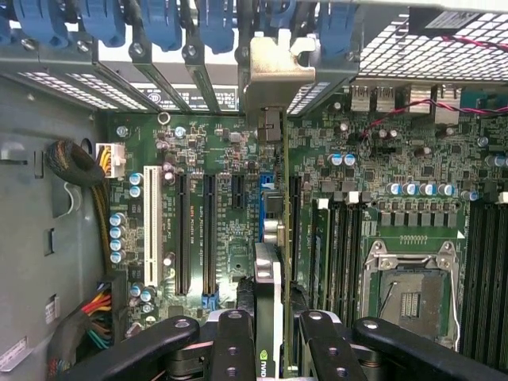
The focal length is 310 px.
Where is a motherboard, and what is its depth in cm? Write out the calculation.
Pixel: (382, 198)
Opposite edges: (111, 212), (468, 231)
Size in the image = √((468 − 111)² + (231 − 212)²) = 358 px
Actual size ≈ 27.4 cm
Distance from the camera = focal length × actual size / size in the image = 310 × 27.4 / 358 = 23.7 cm
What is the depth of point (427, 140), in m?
0.235
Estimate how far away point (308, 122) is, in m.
0.231
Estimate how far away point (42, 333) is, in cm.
16.6
